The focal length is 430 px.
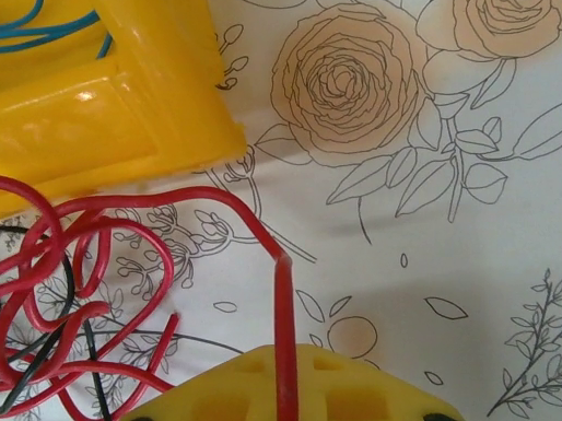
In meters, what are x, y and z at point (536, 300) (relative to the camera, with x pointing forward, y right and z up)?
(0.097, 0.058, -0.020)

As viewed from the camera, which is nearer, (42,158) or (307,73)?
(42,158)

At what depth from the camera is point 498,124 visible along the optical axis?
98 mm

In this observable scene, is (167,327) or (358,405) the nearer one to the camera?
(358,405)

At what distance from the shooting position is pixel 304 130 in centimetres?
11.1

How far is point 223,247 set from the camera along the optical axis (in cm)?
11.9

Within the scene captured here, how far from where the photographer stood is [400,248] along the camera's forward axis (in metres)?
0.105

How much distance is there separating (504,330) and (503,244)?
0.020 meters

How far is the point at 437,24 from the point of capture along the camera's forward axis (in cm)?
10.0

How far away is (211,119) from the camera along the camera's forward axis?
0.259 feet

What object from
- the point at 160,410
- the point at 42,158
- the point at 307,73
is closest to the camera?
the point at 160,410

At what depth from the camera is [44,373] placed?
0.102m

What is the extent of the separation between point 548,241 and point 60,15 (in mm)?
146

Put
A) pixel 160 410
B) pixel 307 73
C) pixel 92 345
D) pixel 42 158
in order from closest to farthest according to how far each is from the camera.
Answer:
1. pixel 160 410
2. pixel 42 158
3. pixel 307 73
4. pixel 92 345

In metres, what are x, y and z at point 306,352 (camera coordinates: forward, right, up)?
(0.086, 0.005, -0.028)

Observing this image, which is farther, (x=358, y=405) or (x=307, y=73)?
(x=307, y=73)

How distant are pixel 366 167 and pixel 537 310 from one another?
51 mm

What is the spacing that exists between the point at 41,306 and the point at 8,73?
75 millimetres

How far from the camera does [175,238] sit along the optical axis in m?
0.123

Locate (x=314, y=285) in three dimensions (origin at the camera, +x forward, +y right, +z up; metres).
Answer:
(0.112, 0.009, -0.020)

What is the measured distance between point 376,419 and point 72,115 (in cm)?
7.8

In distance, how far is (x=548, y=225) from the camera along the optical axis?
0.313ft
